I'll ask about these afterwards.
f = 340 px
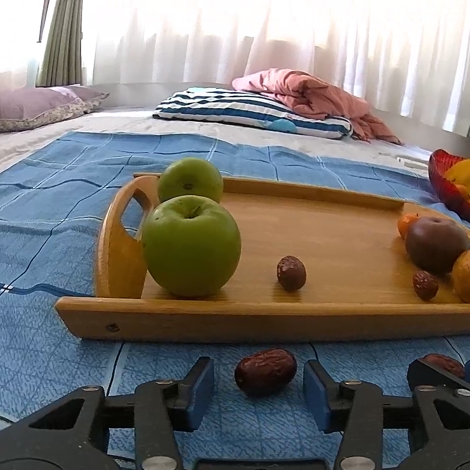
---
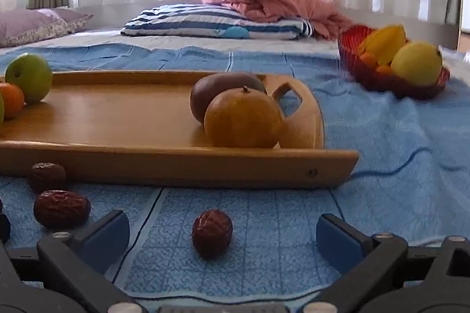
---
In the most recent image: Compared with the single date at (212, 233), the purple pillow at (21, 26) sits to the left in the photo.
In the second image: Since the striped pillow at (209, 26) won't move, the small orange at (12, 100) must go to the right in the image to meet it.
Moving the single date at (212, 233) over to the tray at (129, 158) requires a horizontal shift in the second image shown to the left.
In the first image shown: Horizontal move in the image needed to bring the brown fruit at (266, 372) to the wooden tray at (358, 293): right.
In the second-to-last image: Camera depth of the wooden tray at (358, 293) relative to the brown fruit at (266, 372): farther.
